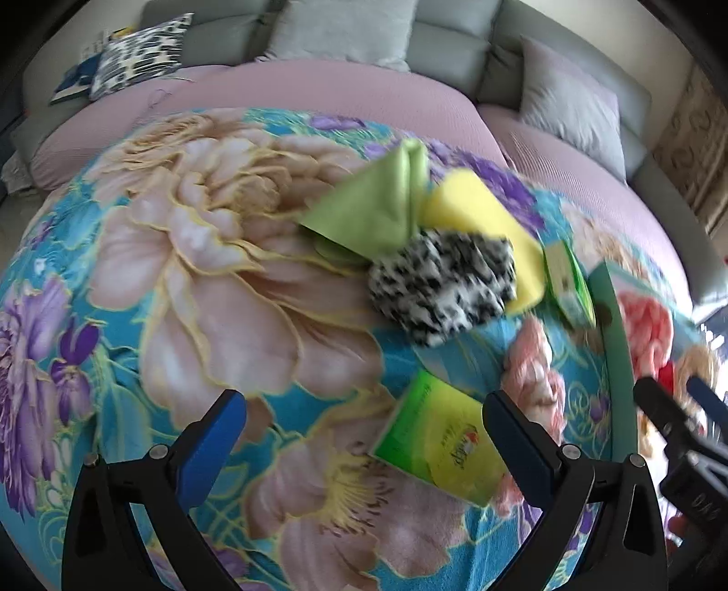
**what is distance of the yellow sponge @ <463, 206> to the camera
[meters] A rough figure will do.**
0.15 m.

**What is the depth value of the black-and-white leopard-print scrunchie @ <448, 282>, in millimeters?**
121 mm.

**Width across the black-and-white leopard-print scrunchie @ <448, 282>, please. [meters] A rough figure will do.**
0.05 m.

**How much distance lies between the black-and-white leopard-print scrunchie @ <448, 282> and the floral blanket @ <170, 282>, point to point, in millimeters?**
164 mm.

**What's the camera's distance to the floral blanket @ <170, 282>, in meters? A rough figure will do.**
0.15 m.

